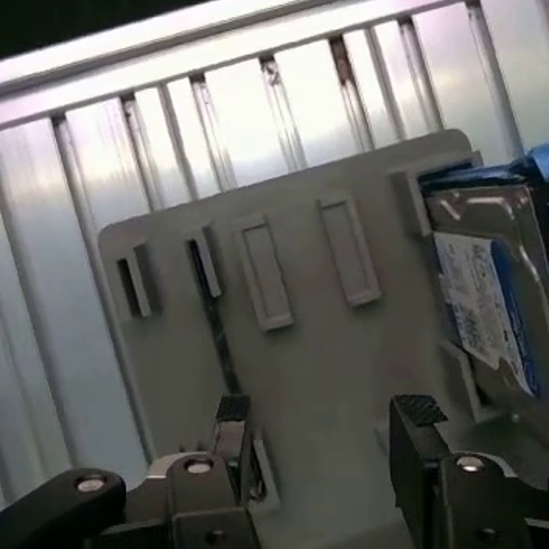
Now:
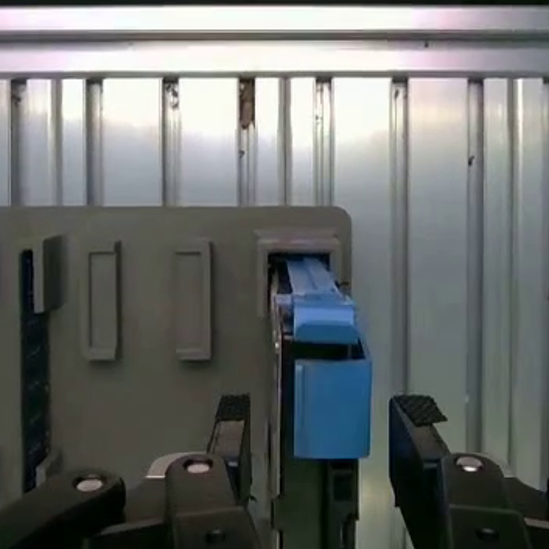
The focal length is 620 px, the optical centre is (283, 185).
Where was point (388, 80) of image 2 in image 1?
[461, 4]
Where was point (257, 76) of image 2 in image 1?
[344, 33]
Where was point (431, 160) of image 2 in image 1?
[520, 66]
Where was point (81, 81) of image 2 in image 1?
[185, 81]
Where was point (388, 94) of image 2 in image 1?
[465, 16]
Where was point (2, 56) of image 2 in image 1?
[105, 79]
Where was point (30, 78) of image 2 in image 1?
[136, 91]
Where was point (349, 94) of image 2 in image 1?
[430, 26]
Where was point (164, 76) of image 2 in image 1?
[259, 56]
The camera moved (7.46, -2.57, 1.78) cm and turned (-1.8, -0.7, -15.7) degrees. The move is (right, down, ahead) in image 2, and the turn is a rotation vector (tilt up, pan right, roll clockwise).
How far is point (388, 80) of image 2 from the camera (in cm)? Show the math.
Match in image 1: (461, 4)
Lens distortion: small
Corrected for the turn = (461, 4) rotated by (1.8, 0.7, 15.7) degrees = (516, 39)
Shift in x = 516 - 388 = 128 px
Pixels from centre = 516 - 283 = 233 px
Depth = (focal length · move right - pixels from centre · move ahead) / shift = (620 · 7.46 - 233 · 1.78) / 128 = (4625.2 - 414.74) / 128 = 4210.46 / 128 = 32.9 cm
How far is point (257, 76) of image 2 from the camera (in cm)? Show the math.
Match in image 1: (344, 33)
Lens distortion: small
Corrected for the turn = (344, 33) rotated by (1.8, 0.7, 15.7) degrees = (394, 36)
Shift in x = 394 - 257 = 137 px
Pixels from centre = 394 - 283 = 111 px
Depth = (focal length · move right - pixels from centre · move ahead) / shift = (620 · 7.46 - 111 · 1.78) / 137 = (4625.2 - 197.58) / 137 = 4427.62 / 137 = 32.3 cm
